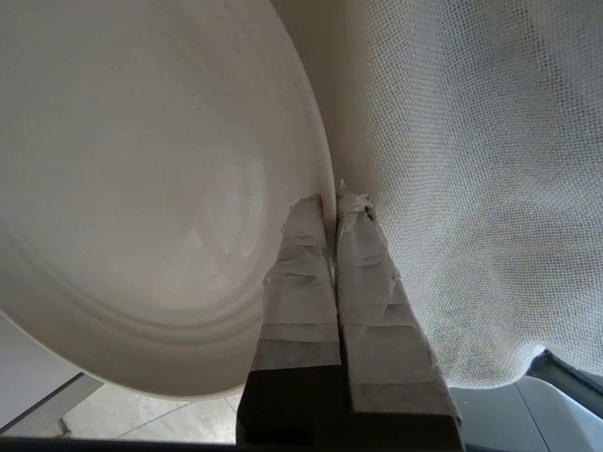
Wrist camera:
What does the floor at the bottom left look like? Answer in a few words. Pale tiles
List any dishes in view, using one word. Plate
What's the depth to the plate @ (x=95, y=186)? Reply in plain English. Around 19.7 cm.
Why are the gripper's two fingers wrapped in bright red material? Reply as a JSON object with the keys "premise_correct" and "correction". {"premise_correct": false, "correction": "The wrapping on the fingers is whitish grey, not bright red."}
